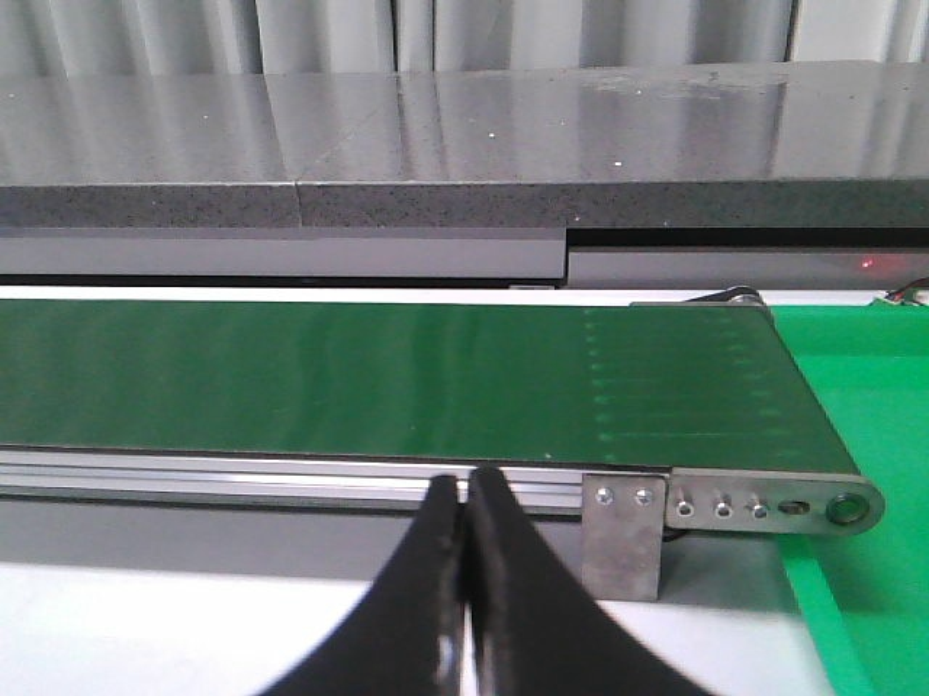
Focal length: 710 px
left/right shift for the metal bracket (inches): 2.4 right
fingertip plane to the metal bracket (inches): 6.0
